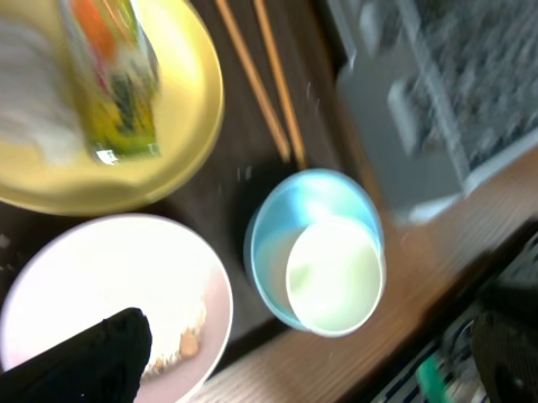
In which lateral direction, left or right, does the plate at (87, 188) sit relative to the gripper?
From what I can see, left.
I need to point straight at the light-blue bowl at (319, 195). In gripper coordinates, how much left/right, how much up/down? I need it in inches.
Shift 0.3in to the right and 2.3in down.
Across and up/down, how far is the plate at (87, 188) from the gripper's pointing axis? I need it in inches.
Move the gripper 5.7in to the left and 0.9in down.
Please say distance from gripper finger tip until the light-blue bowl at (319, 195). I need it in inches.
8.6in, roughly.
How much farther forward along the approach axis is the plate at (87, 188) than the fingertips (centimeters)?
I'd say 14.3cm.
